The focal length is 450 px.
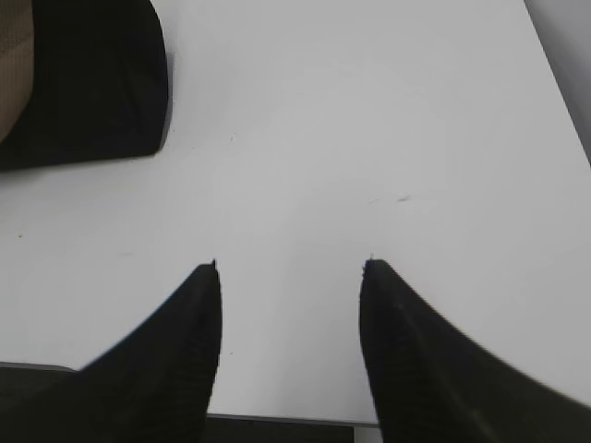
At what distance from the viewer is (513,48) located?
490mm

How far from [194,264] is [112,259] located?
65mm

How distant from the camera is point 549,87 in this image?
1.504 ft

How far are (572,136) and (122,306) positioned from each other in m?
0.417

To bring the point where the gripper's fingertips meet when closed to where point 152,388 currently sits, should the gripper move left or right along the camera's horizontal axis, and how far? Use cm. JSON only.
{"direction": "left", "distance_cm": 2.0}

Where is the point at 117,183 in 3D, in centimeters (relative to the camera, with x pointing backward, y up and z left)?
(-39.8, 1.9, 15.7)

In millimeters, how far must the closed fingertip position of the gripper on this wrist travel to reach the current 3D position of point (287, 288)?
223

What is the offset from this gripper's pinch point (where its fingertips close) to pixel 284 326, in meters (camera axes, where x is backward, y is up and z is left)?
(-0.204, -0.062, 0.008)

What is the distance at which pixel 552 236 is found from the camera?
36.4 cm

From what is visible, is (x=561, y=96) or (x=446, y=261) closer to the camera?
(x=446, y=261)

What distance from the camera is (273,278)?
345mm

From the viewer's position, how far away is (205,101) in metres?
0.452

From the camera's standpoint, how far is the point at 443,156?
16.10 inches

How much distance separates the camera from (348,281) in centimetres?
34.3

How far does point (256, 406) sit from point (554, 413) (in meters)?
0.266

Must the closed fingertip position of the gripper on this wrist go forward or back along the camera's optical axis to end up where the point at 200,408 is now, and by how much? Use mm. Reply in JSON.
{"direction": "back", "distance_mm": 23}

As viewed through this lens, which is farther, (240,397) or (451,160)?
(451,160)

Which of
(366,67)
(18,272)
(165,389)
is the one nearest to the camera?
(165,389)

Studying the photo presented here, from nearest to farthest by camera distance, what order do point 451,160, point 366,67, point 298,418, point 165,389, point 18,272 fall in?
point 165,389
point 298,418
point 18,272
point 451,160
point 366,67

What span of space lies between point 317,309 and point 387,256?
7.1 cm

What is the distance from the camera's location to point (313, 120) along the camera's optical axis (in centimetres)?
43.5

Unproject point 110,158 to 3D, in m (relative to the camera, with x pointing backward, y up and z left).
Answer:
(-0.410, 0.042, 0.168)

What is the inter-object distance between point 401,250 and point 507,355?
10.2 centimetres

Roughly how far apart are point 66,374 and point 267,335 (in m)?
0.137

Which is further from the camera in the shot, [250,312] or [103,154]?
[103,154]

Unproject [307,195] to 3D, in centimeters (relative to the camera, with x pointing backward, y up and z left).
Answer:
(-38.8, 0.8, -0.9)

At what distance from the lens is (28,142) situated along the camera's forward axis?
38.1 cm
